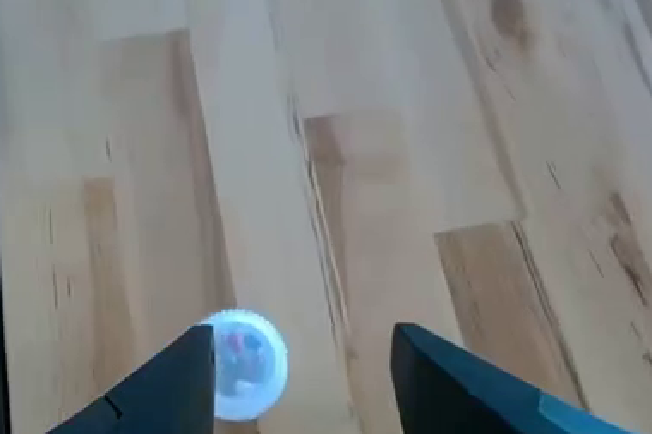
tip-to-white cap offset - 16 mm to the left, 62 mm down and 94 mm forward
